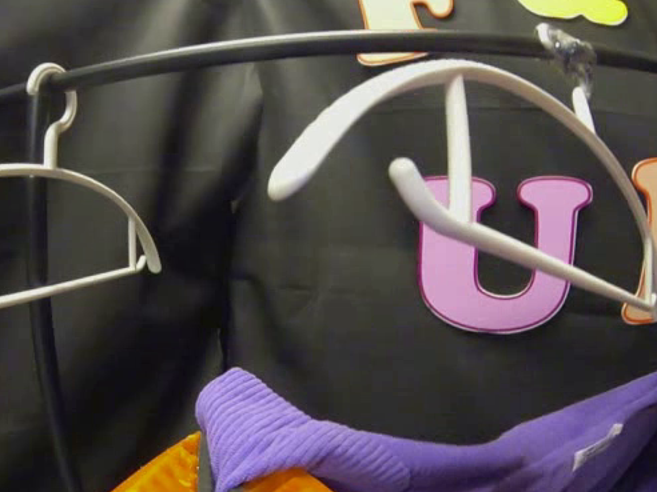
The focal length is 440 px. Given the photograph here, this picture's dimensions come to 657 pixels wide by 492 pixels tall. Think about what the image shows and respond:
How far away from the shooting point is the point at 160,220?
585 mm

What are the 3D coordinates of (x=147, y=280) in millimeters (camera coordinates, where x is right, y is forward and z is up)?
(-256, 568, -58)

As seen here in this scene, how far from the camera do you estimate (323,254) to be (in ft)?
2.451

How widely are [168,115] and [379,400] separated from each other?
642 millimetres

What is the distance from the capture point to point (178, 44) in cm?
65.1

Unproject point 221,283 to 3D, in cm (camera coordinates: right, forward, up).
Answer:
(-18.8, 73.5, -7.6)

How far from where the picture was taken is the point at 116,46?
0.526m

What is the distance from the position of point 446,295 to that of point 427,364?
0.433 ft

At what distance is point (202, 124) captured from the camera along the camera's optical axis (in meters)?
0.677

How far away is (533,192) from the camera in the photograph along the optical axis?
62.8cm

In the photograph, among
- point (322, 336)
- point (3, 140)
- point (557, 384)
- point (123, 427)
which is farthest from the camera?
point (322, 336)

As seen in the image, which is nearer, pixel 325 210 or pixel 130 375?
pixel 130 375

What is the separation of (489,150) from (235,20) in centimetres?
62.2

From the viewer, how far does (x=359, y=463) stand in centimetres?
12.1

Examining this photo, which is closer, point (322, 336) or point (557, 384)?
point (557, 384)

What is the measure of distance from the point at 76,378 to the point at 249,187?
496 mm

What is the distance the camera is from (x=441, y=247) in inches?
27.14

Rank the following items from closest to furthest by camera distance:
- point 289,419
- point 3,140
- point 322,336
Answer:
point 289,419
point 3,140
point 322,336

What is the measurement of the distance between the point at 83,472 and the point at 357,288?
548 mm

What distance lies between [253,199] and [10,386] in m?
0.555

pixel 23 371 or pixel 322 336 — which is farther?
pixel 322 336

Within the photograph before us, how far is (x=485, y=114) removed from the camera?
2.174ft

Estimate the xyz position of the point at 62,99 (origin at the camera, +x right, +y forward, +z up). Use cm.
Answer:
(-19.0, 25.2, 12.6)
